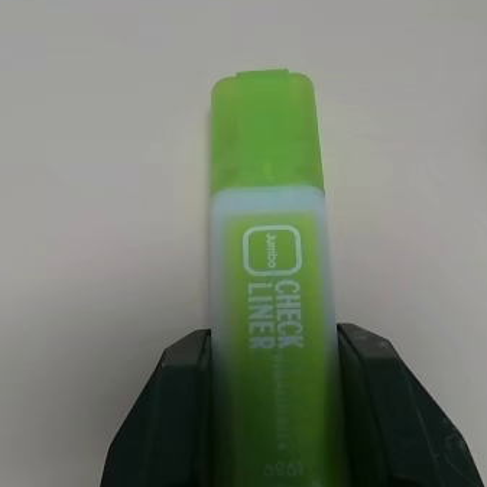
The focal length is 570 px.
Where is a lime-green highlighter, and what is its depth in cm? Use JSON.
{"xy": [281, 466], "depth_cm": 10.2}
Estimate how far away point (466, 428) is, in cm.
11.4
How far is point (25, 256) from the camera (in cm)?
12.5
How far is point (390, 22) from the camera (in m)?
0.155
